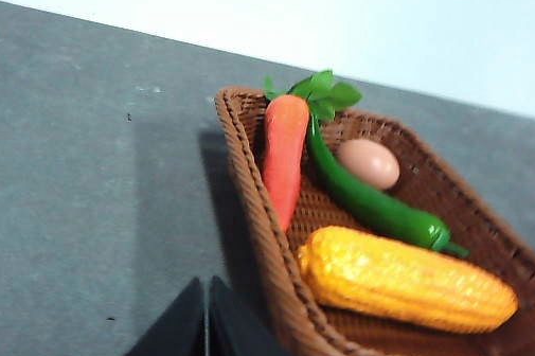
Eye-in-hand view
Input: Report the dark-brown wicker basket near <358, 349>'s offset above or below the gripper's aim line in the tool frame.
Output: Down 0.068 metres
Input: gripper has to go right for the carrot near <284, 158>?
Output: Yes
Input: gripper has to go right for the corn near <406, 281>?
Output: Yes
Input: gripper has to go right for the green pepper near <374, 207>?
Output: Yes
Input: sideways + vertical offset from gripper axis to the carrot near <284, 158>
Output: Right 0.058 metres, down 0.046 metres
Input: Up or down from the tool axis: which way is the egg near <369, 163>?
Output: Down
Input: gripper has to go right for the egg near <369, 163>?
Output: Yes
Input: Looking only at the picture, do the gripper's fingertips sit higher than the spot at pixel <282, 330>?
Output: Yes
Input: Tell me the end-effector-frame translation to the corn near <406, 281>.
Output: Right 0.113 metres, down 0.084 metres, forward 0.134 metres
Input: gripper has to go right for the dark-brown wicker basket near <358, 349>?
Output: Yes
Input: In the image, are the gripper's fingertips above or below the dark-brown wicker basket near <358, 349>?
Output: Above
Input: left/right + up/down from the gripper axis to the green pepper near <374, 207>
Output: Right 0.129 metres, down 0.084 metres
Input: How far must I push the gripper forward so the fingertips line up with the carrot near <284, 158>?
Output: 0.244 metres
